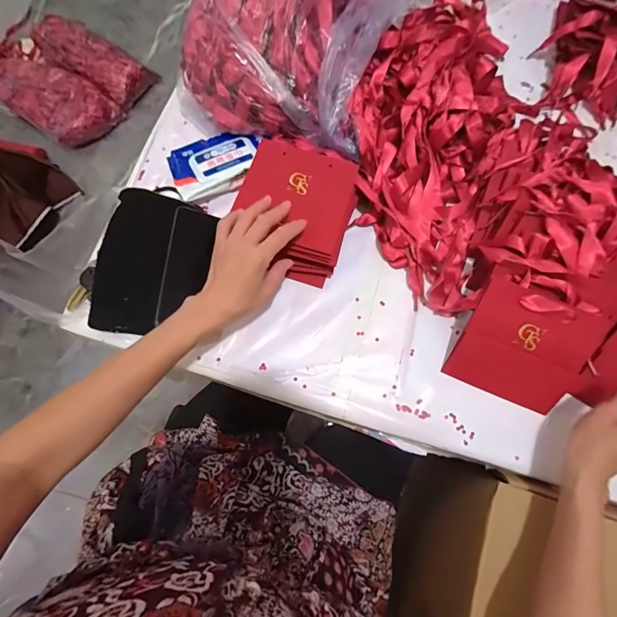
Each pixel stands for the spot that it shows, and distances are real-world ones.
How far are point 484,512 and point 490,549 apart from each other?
0.123 feet

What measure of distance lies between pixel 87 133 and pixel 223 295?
1391 mm

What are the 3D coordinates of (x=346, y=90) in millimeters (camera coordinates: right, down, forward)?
(49, -279, 465)

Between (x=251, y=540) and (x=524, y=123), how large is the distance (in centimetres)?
66.3

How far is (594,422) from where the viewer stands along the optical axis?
0.398 metres

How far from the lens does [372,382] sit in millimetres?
475

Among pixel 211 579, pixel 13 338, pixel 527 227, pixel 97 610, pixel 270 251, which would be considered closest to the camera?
pixel 97 610

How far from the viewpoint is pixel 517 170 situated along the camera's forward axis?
487 mm

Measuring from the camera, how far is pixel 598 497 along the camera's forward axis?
36.6cm

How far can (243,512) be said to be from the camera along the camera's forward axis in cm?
43.6

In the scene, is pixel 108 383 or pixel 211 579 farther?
pixel 108 383

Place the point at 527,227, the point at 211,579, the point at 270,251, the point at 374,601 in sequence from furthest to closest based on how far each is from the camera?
the point at 374,601 > the point at 527,227 > the point at 270,251 > the point at 211,579

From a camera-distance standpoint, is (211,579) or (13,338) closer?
(211,579)

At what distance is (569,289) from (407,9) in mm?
440

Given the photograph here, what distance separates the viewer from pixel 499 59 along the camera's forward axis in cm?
60.0

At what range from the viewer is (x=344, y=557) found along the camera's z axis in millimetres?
492

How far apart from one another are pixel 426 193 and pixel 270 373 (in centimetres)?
32.9

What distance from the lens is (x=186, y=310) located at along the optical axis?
0.391 metres

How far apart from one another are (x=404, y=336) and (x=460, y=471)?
0.740ft

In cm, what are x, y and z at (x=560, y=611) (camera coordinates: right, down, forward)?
(23.3, 28.1, 33.7)

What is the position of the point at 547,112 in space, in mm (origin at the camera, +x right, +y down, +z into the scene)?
(378, -311, 576)

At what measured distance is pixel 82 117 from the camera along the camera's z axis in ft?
4.354

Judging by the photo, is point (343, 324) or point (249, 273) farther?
point (343, 324)
